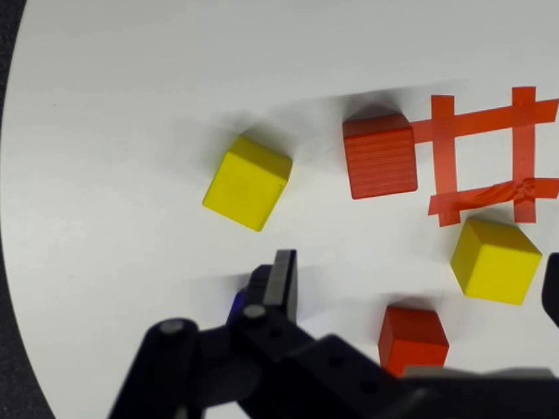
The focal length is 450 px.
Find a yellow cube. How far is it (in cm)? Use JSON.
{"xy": [248, 186], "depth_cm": 33.5}
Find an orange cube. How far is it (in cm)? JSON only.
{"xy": [383, 164], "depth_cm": 32.6}
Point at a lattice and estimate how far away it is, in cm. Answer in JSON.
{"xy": [445, 153], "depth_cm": 37.6}
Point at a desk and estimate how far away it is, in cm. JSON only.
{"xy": [103, 183], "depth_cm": 38.8}
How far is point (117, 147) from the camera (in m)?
0.376
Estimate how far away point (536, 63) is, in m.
0.349
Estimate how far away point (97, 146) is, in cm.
37.6
